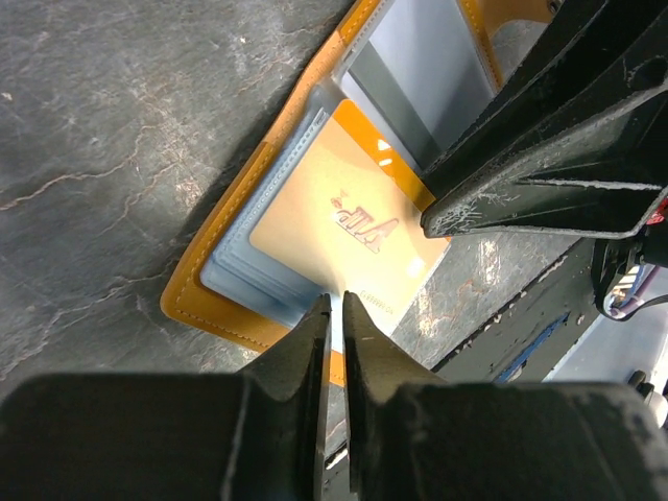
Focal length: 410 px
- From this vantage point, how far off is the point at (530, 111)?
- 14.4 cm
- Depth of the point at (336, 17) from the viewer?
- 13.1 cm
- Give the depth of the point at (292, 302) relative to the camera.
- 14.0 cm
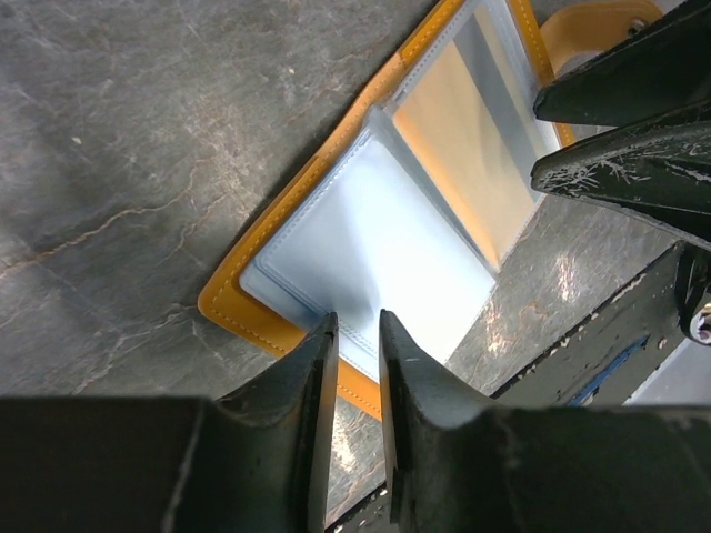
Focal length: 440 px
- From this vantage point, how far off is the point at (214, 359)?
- 13.7 cm
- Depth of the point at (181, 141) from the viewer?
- 11.3 cm
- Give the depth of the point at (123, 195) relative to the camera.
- 10.9 cm
